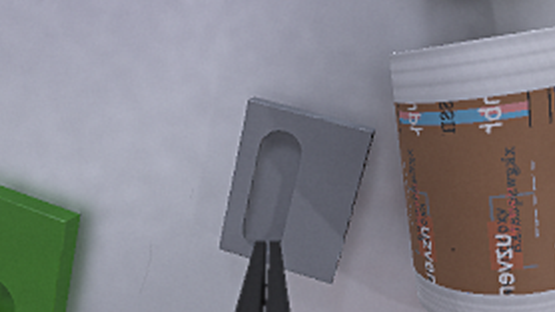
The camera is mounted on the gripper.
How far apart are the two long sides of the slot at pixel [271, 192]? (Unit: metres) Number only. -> 0.017
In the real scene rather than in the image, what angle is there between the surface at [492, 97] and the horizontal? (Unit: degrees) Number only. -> 3
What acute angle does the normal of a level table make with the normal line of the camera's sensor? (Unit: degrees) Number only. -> 18
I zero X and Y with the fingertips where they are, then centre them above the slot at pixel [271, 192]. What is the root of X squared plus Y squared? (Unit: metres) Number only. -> 0.025
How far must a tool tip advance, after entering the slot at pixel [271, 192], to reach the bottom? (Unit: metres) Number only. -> 0.004
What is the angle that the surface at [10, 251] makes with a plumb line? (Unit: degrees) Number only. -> 90
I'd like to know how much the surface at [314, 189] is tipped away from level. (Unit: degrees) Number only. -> 0
